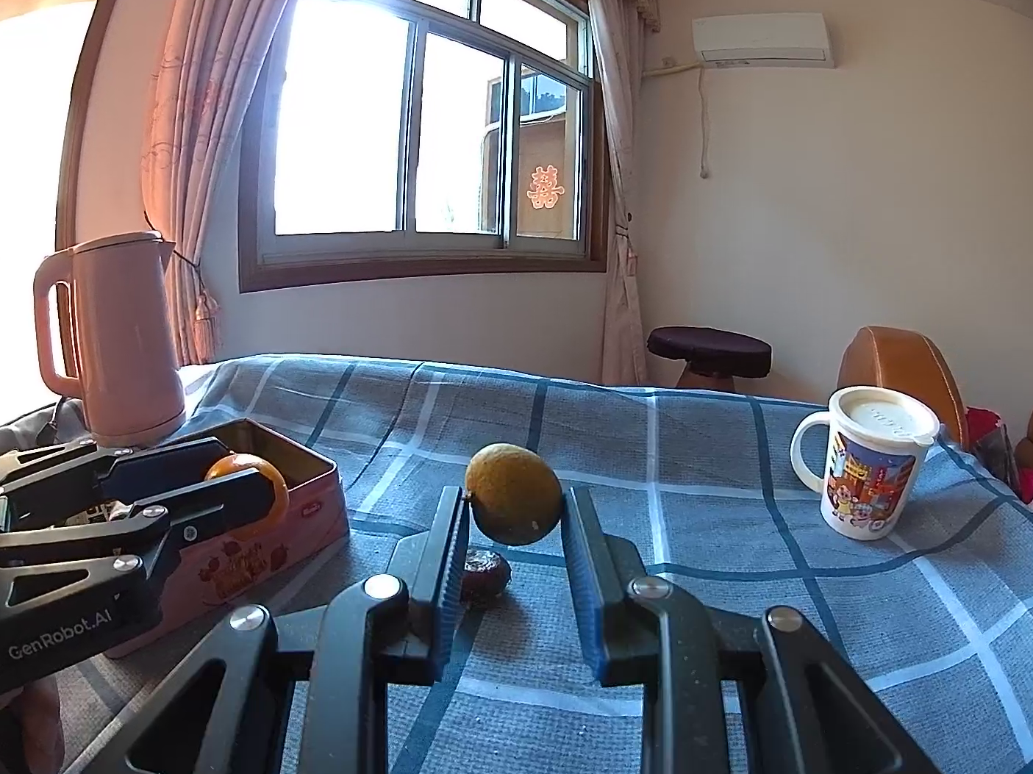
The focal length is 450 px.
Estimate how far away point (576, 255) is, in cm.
224.6
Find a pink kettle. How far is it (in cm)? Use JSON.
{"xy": [128, 386], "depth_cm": 36.0}
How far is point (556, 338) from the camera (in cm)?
218.7
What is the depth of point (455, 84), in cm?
152.3
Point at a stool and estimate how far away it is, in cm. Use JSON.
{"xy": [716, 356], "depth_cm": 180.6}
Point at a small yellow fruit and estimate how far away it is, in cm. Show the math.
Location: (515, 489)
Edge pixels: (500, 443), (529, 543)
Span in the image = √((529 - 500)² + (543 - 443)²) = 104 px
Physical span ≈ 2.8 cm
Depth = focal length · physical span / span in the image = 450 · 2.8 / 104 = 12.1 cm
